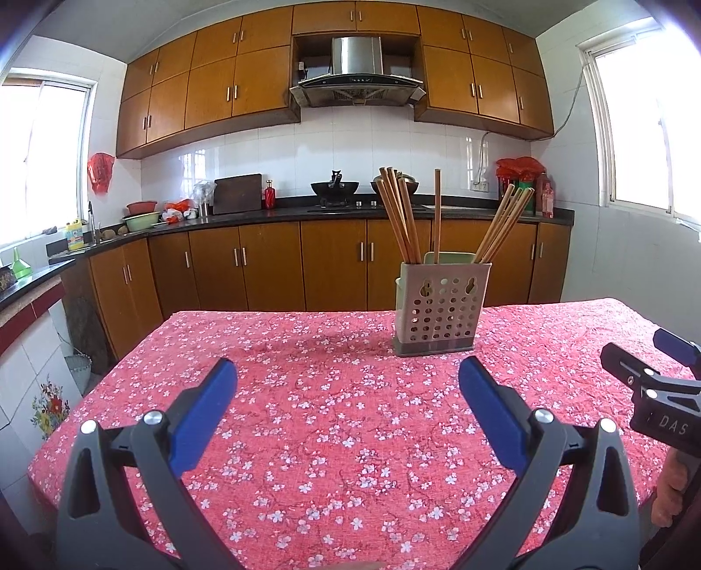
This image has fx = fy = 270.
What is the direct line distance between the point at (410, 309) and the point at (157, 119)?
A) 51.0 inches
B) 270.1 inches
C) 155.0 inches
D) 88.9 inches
D
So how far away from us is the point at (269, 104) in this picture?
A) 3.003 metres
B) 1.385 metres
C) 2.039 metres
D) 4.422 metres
B
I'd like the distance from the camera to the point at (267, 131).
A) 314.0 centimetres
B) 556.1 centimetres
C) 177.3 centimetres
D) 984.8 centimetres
C
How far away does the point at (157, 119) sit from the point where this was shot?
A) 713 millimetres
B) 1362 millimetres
B
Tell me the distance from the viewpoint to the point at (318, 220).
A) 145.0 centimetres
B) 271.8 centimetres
A
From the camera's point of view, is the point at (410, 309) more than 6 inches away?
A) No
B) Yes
B
